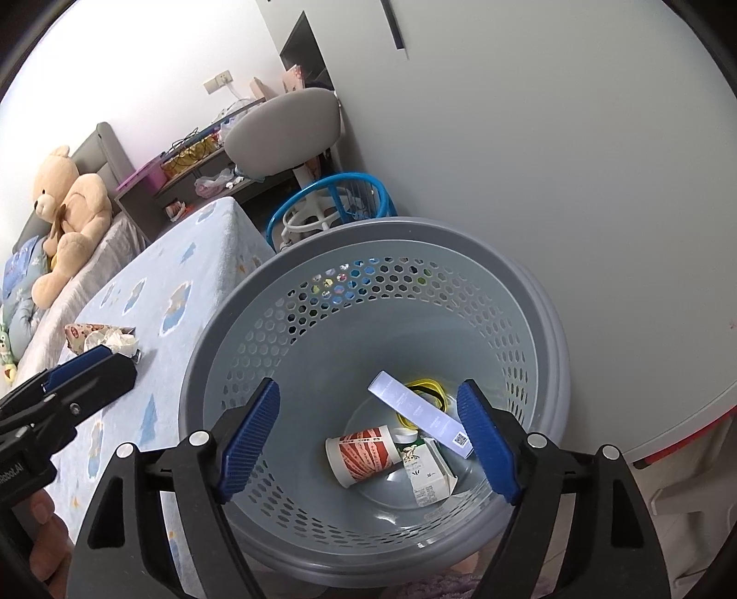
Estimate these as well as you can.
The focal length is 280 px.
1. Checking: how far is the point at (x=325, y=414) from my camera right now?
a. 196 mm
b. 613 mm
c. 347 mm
c.
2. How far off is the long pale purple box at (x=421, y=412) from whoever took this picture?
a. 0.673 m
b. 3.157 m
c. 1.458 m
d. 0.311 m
d.
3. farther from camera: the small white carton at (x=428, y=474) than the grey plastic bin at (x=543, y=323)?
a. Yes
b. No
a.
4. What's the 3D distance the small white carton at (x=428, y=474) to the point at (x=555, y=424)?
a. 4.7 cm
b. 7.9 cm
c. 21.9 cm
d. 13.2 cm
c.
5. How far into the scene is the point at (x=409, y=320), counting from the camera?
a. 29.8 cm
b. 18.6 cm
a.
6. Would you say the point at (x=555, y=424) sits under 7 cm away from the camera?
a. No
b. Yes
a.
